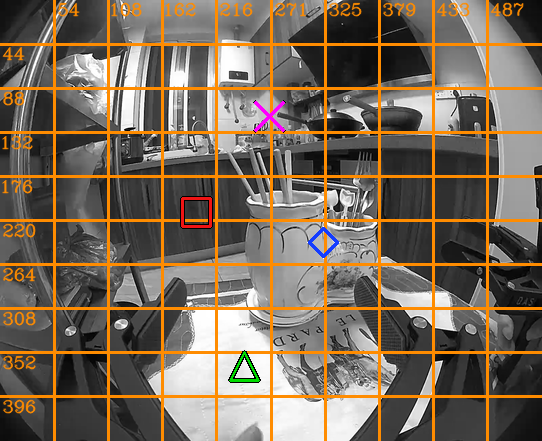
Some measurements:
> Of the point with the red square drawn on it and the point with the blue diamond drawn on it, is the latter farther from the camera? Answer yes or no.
No.
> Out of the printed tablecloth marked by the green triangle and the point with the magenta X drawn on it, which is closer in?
printed tablecloth marked by the green triangle
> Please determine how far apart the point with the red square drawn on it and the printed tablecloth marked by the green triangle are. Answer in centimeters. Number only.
137.9
